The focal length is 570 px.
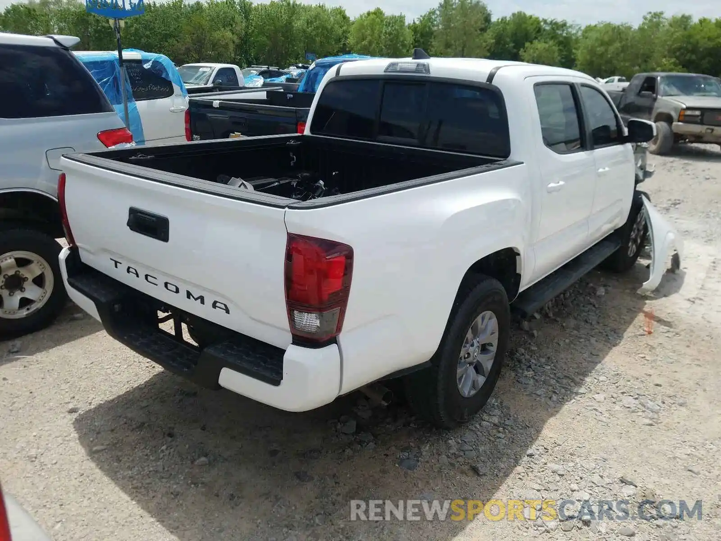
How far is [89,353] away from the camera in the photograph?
13.3 ft

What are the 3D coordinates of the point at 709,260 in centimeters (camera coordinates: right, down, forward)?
(398, -11, 652)

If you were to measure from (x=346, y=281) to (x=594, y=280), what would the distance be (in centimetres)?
441

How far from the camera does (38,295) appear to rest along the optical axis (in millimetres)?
4289

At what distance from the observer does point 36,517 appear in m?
2.61

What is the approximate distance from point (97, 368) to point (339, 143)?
2342mm

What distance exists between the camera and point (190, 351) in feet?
9.11

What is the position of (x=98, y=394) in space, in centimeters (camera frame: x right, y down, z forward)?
(-164, 77, 358)

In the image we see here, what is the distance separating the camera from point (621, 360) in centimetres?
428

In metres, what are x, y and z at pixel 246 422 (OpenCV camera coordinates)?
(-0.67, 0.89, 3.35)

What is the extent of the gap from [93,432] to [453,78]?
3035 millimetres

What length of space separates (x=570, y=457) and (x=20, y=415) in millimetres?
3152

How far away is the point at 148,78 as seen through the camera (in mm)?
7805

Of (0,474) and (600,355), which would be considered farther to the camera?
(600,355)

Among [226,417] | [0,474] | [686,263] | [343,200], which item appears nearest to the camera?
[343,200]

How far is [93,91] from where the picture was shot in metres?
4.61

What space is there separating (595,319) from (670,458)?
1913mm

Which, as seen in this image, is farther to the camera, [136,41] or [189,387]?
[136,41]

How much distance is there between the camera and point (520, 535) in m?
2.64

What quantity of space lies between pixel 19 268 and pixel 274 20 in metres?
56.7

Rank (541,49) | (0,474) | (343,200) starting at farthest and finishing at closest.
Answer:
(541,49) → (0,474) → (343,200)

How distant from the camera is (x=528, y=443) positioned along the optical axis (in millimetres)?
3256

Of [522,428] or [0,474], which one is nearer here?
[0,474]
